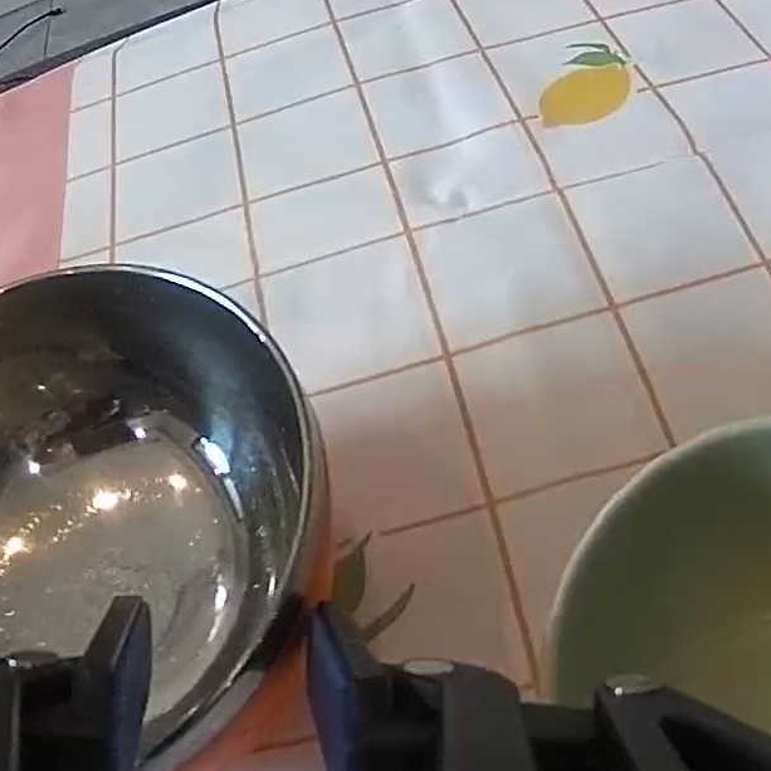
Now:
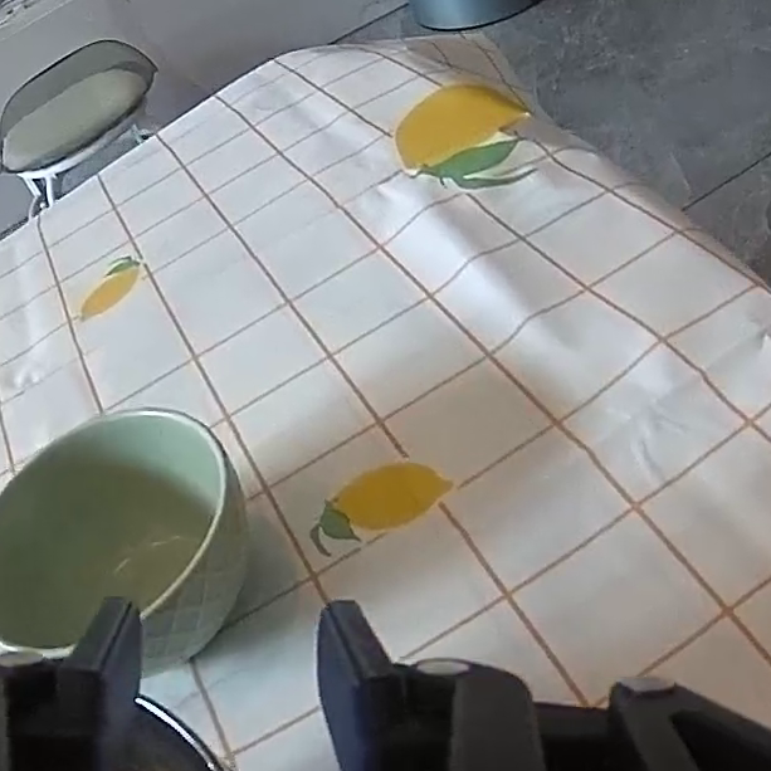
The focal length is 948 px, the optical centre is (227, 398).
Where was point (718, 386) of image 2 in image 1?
out of view
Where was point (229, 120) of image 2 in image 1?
out of view
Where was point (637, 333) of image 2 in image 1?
out of view
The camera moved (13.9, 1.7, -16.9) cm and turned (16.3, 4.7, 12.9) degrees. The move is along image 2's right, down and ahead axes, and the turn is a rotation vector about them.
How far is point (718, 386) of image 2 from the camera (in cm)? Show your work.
Match in image 1: out of view, so can't triangulate
Depth by eye ≈ 27.7 cm
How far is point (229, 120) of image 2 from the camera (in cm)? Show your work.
Match in image 1: out of view, so can't triangulate
Depth by eye ≈ 57.3 cm
